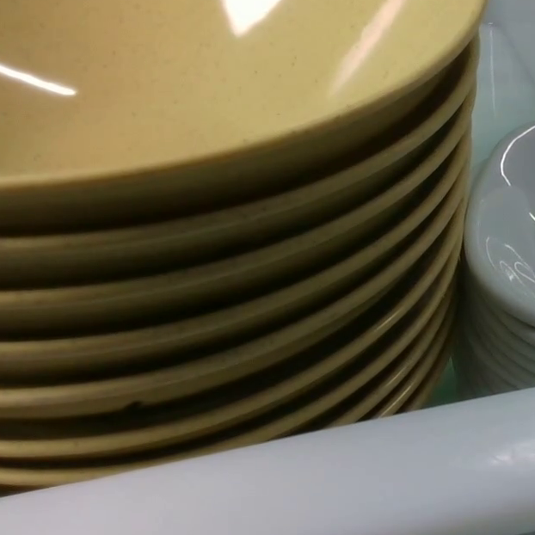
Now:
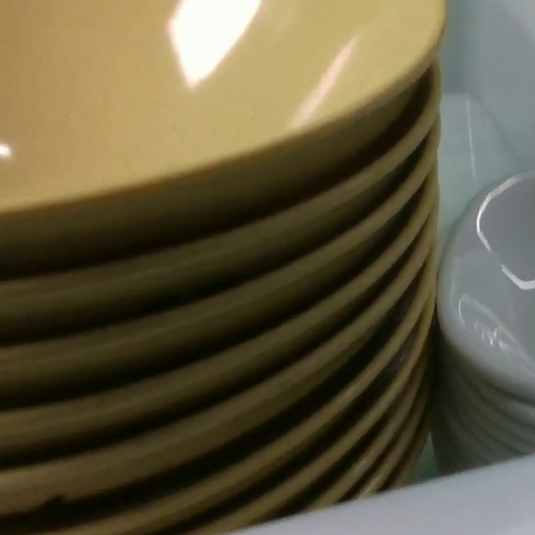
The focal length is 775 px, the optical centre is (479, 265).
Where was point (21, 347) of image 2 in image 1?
[114, 276]
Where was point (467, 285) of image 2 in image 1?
[493, 226]
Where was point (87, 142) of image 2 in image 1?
[136, 74]
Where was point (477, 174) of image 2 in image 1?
[500, 109]
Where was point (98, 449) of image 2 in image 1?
[176, 365]
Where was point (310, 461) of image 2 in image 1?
[352, 382]
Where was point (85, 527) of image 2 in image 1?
[163, 431]
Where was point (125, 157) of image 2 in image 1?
[172, 91]
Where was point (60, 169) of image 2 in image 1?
[111, 99]
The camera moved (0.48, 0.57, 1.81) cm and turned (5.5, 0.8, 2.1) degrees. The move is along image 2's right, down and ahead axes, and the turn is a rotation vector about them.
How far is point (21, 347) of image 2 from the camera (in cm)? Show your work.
Same point in image 1: (114, 276)
Lens distortion: small
Corrected for the turn = (114, 276) rotated by (-5.5, -0.8, -2.1) degrees = (100, 365)
Disparity in x = 100 - 21 = 79 px
Pixels from centre = 100 - 479 = -379 px
Depth = (focal length × move right - pixels from centre × move ahead) / disparity = (775 × 0.48 - (-379) × 1.81) / 79 = (372 - (-685.99)) / 79 = 1057.99 / 79 = 13.4 cm
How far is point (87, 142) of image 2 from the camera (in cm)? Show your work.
Same point in image 1: (136, 74)
Lens distortion: small
Corrected for the turn = (136, 74) rotated by (-5.5, -0.8, -2.1) degrees = (124, 163)
Disparity in x = 124 - 87 = 37 px
Pixels from centre = 124 - 479 = -355 px
Depth = (focal length × move right - pixels from centre × move ahead) / disparity = (775 × 0.48 - (-355) × 1.81) / 37 = (372 - (-642.55)) / 37 = 1014.55 / 37 = 27.4 cm
